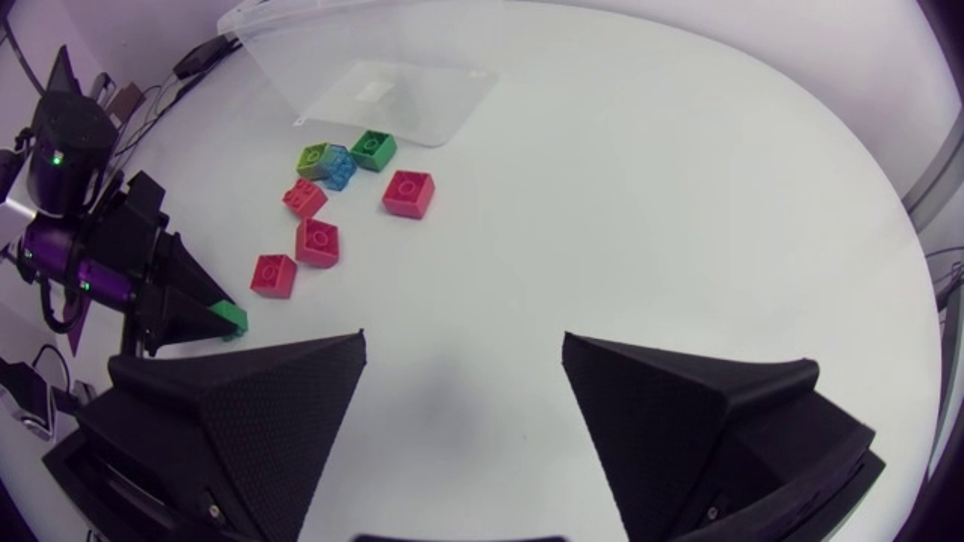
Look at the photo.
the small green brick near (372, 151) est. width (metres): 0.040
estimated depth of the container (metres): 0.230
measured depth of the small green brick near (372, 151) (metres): 0.298
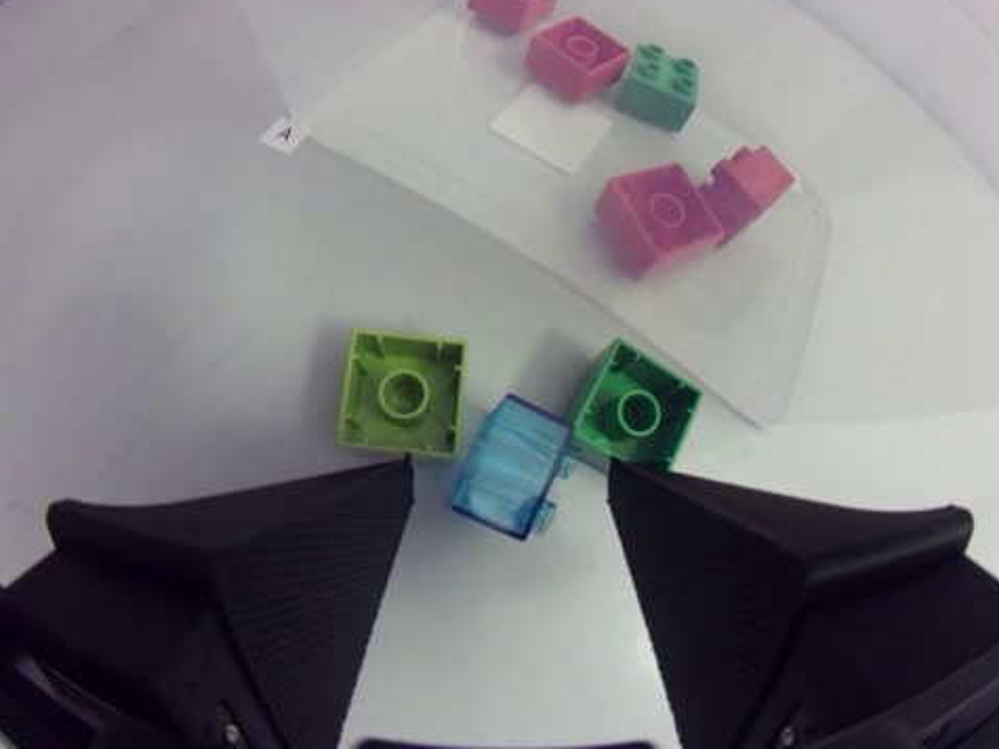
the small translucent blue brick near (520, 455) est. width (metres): 0.021
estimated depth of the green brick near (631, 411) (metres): 0.137
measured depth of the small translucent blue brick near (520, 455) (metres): 0.114
